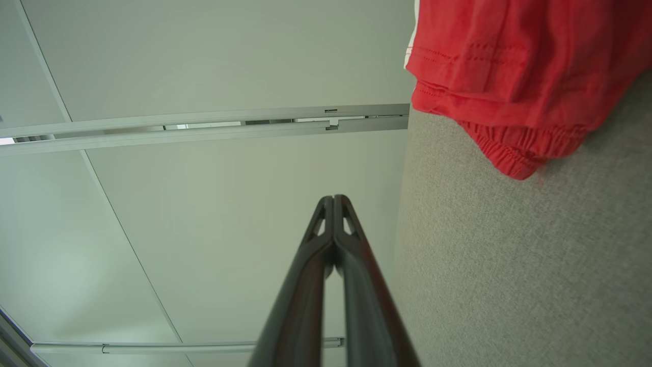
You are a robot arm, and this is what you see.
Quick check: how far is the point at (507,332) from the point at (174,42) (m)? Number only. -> 0.743
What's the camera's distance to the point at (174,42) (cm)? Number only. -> 55.3
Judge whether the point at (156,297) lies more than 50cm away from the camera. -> Yep.
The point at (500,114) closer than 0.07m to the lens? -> Nope.
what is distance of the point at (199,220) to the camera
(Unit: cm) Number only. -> 76.7
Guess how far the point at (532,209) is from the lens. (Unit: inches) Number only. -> 6.7
